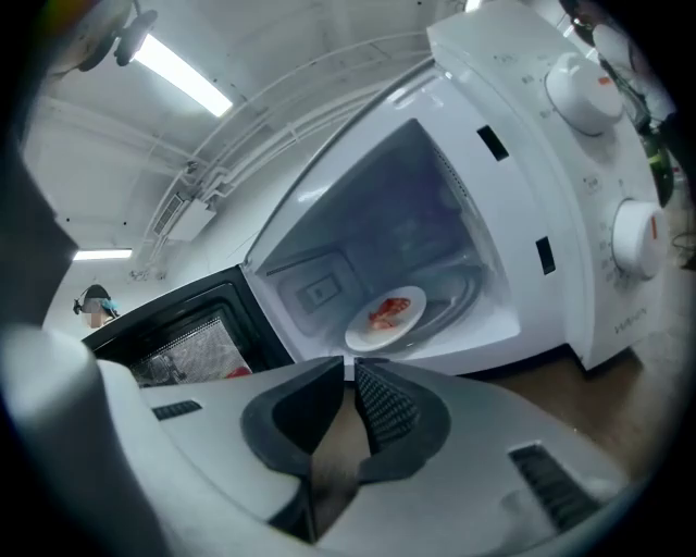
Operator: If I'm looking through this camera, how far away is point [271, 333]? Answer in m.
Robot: 0.234
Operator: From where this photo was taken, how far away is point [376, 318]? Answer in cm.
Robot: 23.7
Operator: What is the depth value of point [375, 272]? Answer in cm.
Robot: 42.2
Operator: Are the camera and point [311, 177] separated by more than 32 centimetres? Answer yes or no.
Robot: No
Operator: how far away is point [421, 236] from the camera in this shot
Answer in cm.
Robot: 34.1
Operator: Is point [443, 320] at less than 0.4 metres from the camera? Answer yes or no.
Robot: Yes
